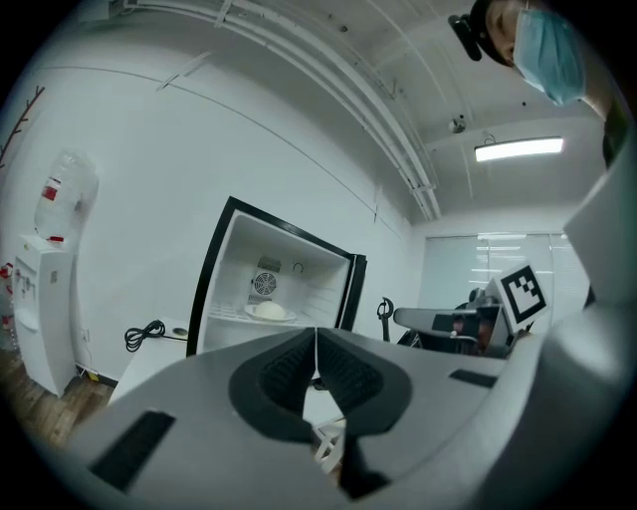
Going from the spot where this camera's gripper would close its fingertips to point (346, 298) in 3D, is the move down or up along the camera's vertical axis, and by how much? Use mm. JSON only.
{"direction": "down", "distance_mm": 87}

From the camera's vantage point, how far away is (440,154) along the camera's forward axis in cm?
194.3

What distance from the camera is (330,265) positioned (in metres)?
0.545

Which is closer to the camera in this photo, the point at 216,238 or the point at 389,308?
the point at 216,238

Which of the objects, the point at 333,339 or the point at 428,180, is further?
the point at 428,180

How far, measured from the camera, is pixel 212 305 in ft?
1.152

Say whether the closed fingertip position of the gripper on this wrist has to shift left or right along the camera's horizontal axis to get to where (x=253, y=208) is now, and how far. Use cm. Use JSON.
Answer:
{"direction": "left", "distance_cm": 14.9}

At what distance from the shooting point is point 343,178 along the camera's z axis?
1.469m

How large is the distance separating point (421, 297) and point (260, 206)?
2.623 m

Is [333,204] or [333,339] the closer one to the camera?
[333,339]

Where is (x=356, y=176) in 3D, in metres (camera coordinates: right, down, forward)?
(0.463, -0.919, 1.620)

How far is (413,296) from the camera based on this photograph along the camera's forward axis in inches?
87.77

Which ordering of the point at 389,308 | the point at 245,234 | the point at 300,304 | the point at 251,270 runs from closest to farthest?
the point at 245,234 → the point at 251,270 → the point at 300,304 → the point at 389,308

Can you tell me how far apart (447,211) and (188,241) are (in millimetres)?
3512

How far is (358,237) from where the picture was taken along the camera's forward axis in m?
1.555

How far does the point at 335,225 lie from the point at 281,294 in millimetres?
943

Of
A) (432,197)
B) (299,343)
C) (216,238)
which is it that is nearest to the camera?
(299,343)

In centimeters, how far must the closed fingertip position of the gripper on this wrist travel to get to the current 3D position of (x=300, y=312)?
52.5

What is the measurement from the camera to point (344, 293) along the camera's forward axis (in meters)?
0.480

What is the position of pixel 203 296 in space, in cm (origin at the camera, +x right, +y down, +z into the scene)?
(-22.2, 8.1, 24.7)

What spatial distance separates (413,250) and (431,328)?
113.44 inches

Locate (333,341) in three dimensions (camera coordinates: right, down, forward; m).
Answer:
(0.011, 0.055, 0.088)

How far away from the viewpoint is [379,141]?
53.71 inches

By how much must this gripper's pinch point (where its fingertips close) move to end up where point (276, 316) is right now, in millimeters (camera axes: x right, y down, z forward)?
(-121, 115, 278)

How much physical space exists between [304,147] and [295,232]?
1.205 meters

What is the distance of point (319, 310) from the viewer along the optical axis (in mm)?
519

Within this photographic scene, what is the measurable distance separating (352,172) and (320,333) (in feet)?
5.990
